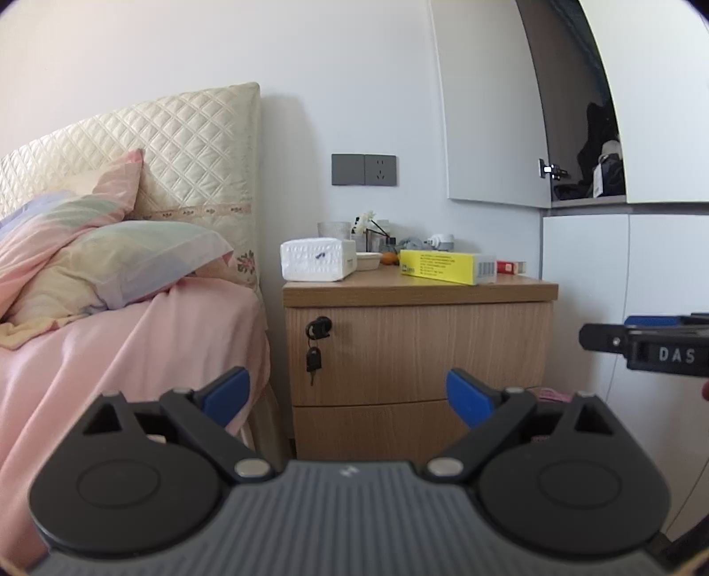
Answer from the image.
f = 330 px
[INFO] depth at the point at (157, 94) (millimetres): 712
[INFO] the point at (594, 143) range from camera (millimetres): 760
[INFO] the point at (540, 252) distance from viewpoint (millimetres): 897
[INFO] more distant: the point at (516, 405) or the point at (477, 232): point at (477, 232)
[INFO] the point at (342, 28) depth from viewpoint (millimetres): 735
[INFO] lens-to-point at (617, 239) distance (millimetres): 566
